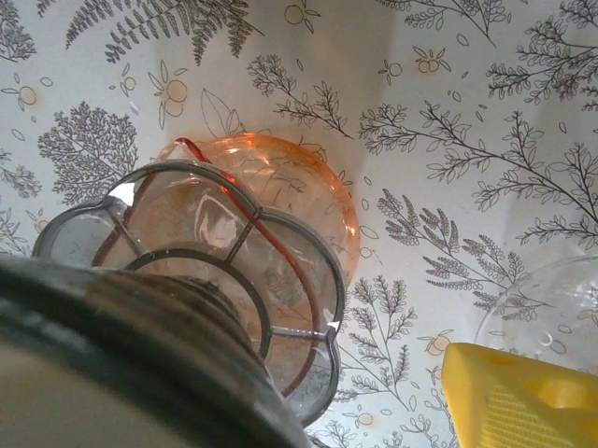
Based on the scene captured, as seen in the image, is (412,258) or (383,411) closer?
(412,258)

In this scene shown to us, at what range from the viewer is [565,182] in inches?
6.76

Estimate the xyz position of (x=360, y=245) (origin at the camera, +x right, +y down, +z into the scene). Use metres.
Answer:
(0.031, 0.011, 0.192)

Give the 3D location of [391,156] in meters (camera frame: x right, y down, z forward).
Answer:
(0.044, -0.033, 0.177)

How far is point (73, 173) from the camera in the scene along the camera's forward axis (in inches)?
7.81

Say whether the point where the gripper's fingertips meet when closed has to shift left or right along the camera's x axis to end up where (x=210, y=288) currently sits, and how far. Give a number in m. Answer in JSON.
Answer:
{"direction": "left", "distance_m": 0.027}

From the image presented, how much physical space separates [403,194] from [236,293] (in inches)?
4.35

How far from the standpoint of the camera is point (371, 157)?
0.178 meters

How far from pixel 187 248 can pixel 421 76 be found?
5.15 inches

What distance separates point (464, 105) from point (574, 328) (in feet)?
0.433

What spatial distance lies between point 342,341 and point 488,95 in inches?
5.81

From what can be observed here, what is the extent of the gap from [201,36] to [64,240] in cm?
11.6

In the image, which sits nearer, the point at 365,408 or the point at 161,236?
the point at 161,236

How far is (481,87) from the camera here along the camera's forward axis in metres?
0.164

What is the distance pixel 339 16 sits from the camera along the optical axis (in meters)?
0.162

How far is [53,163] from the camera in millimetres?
198

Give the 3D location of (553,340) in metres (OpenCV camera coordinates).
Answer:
(0.136, 0.063, 0.194)

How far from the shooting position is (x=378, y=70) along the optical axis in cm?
16.7

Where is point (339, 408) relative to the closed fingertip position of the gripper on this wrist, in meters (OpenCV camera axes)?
(0.022, 0.078, 0.131)

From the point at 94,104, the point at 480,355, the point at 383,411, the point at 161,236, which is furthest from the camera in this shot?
the point at 383,411

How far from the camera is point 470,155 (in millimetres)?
173

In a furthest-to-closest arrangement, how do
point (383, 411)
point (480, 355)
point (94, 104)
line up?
point (383, 411) → point (94, 104) → point (480, 355)

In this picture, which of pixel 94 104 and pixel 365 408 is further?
pixel 365 408

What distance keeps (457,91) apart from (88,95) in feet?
0.596

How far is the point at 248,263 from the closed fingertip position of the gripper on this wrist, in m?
0.030

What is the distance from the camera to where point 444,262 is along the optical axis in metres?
0.190

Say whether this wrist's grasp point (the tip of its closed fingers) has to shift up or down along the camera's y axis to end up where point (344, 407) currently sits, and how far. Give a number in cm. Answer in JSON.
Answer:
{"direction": "down", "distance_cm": 7.8}
